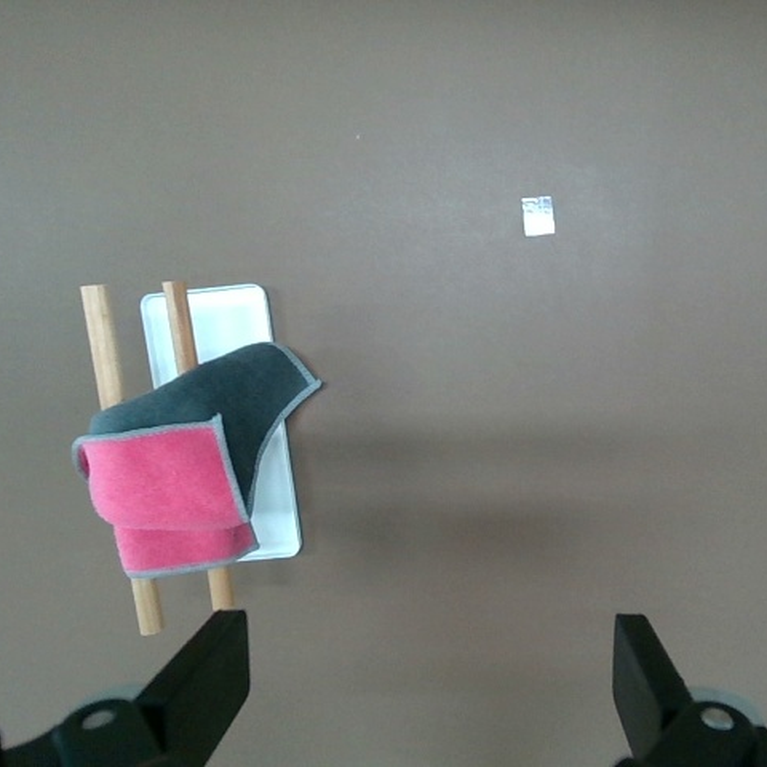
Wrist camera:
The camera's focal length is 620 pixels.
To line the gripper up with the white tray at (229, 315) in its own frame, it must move 9.4 cm up.
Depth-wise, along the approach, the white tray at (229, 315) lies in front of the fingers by 36.5 cm.
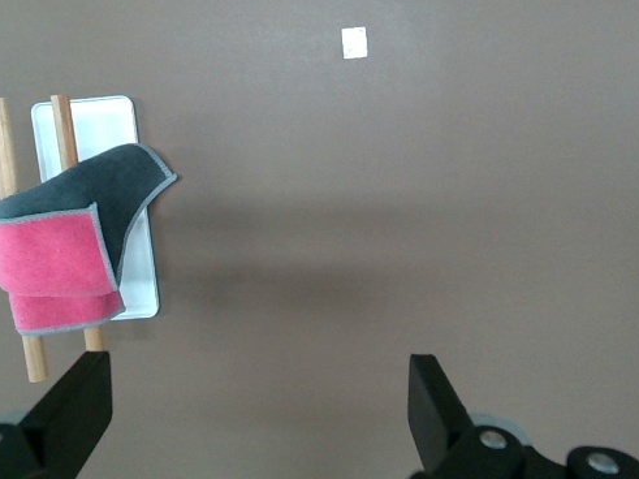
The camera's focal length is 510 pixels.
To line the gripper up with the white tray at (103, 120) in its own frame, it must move 8.4 cm up.
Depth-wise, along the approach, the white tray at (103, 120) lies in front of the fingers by 36.7 cm.
